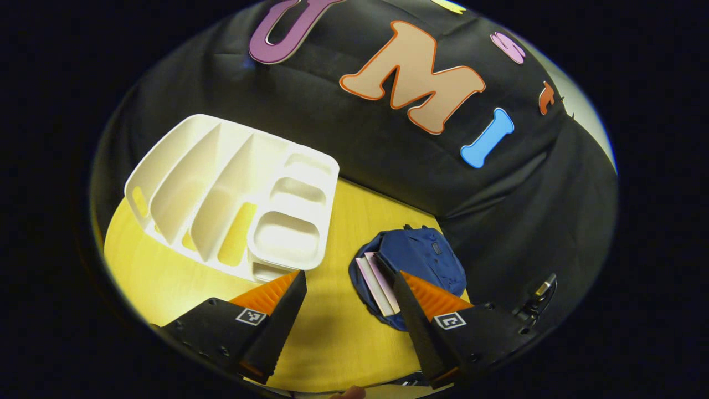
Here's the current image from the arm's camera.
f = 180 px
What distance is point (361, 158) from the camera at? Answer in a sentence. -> In camera coordinates, point (361, 158) has a depth of 54 centimeters.
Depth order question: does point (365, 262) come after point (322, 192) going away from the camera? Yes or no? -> yes
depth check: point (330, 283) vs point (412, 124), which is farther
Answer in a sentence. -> For point (330, 283) versus point (412, 124), the deeper object is point (412, 124).
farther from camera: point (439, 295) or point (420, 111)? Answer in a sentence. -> When point (439, 295) and point (420, 111) are compared by camera distance, the farther is point (420, 111).
